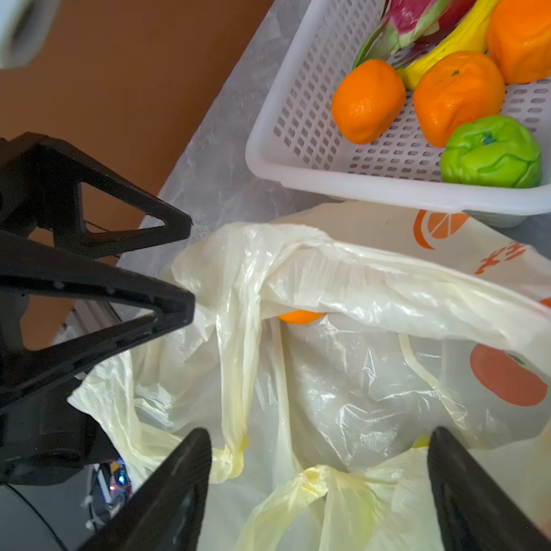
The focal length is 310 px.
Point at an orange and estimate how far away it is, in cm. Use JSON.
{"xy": [370, 96], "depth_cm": 28.9}
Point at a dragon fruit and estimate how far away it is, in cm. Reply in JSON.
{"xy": [409, 19], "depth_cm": 30.8}
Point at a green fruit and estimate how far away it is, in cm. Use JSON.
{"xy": [492, 150], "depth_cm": 21.2}
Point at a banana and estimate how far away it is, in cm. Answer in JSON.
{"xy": [468, 39], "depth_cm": 29.4}
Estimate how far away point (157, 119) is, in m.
0.549
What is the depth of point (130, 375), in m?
0.171
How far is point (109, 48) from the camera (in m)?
0.470
